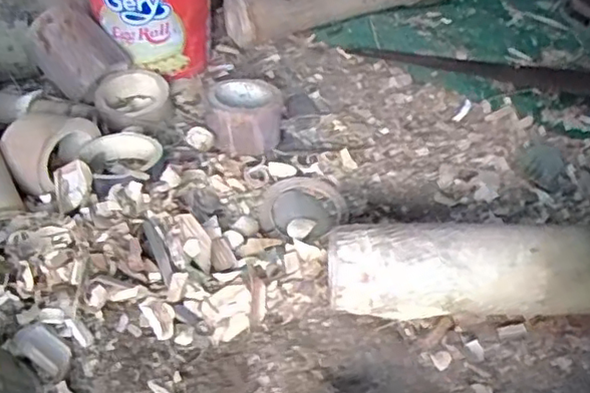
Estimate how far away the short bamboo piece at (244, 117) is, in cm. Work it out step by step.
Edges: (244, 78), (244, 156)
True size ~ 8.0 cm
Size in the image = 156 - 78 = 78 px
Focal length ~ 640 px
Depth = focal length * true size / size in the image = 640 * 8.0 / 78 = 65.6 cm
